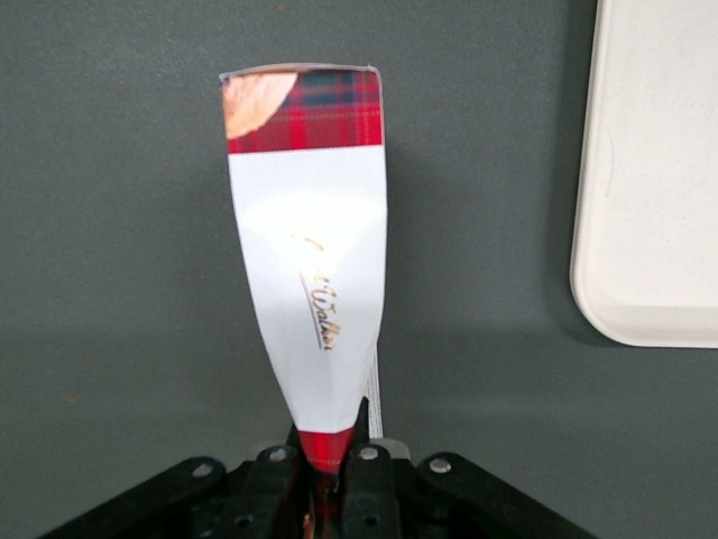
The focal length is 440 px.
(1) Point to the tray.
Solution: (x=655, y=167)
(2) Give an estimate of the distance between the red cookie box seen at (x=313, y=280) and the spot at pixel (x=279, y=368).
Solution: about 2.6 centimetres
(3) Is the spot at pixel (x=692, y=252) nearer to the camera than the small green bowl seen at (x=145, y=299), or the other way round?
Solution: no small green bowl in view
